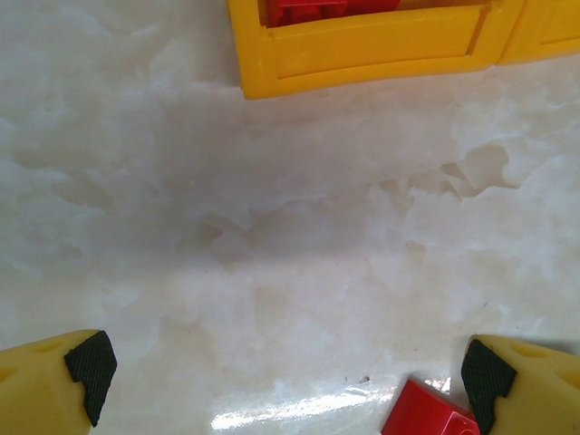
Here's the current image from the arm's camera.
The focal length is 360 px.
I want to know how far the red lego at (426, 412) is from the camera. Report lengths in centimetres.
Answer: around 17.3 centimetres
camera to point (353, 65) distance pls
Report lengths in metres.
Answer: around 0.155 metres
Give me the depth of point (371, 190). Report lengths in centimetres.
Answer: around 18.9 centimetres
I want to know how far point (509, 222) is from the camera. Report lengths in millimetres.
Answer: around 195 millimetres
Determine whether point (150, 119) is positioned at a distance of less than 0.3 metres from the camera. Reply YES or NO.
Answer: YES
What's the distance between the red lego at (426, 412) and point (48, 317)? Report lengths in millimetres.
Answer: around 190 millimetres
